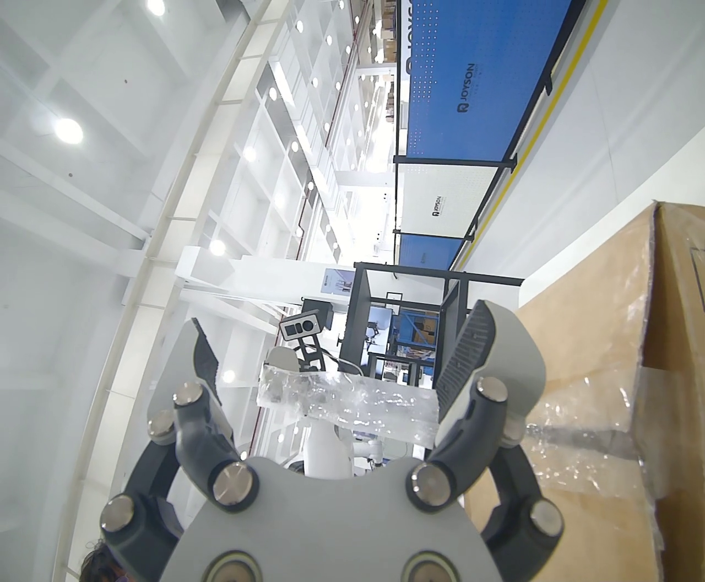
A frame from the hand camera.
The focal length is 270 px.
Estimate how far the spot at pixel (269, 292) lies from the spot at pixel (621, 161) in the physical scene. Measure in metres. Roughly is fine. 3.9 meters
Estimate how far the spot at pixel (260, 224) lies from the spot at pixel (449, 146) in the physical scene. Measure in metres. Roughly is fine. 3.8 meters
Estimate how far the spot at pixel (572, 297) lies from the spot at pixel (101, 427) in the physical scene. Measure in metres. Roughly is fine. 4.7 meters
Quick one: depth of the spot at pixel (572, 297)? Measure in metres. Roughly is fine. 0.2 meters
